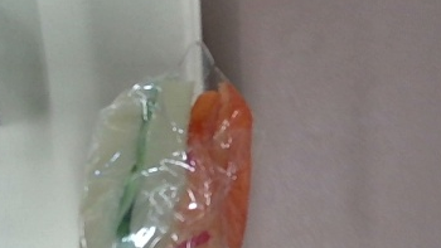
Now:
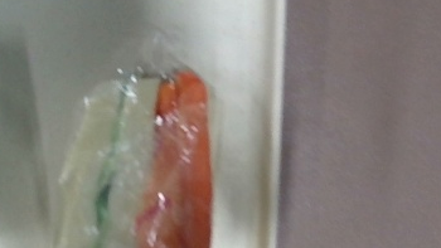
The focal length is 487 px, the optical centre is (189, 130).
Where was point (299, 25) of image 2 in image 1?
out of view
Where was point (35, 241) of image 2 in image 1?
[41, 125]
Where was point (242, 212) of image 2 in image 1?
hidden
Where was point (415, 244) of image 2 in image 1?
[319, 126]
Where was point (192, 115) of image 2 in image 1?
moved
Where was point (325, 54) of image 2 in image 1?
out of view
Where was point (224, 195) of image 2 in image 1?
hidden
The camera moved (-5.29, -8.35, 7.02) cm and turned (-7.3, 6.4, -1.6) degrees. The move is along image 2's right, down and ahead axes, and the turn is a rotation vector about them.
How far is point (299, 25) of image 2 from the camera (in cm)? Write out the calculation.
Same point in image 1: out of view, so can't triangulate
Depth ~ 18.1 cm
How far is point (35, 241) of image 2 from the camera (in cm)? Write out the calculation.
Same point in image 1: (41, 125)
Lens distortion: small
Corrected for the turn = (41, 125) rotated by (7.3, -6.4, 1.6) degrees = (-22, 56)
Disparity in y = 56 - 241 = -185 px
Pixels from centre = 56 - 130 = -74 px
Depth = (focal length * move down - pixels from centre * move ahead) / disparity = (487 * (-8.35) - (-74) * 7.02) / (-185) = (-4066.45 - (-519.48)) / (-185) = -3546.97 / (-185) = 19.2 cm
